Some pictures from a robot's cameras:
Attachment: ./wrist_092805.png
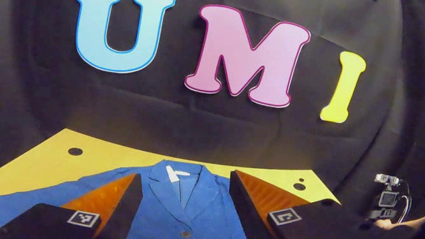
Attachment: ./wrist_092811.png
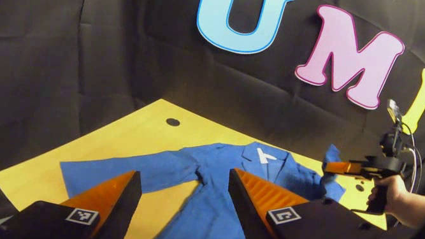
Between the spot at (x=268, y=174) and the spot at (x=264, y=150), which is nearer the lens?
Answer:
spot at (x=268, y=174)
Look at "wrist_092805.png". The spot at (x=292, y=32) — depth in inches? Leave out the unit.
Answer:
18.8
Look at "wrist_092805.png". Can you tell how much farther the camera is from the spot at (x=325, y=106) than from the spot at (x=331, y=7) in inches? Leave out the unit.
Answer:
5.9
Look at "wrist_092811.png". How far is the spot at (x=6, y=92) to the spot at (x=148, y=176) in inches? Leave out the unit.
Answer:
22.3
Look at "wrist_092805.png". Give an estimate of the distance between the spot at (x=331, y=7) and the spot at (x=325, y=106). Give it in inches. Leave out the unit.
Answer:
13.6
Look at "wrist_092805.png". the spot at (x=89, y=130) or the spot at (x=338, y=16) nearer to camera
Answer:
spot at (x=338, y=16)
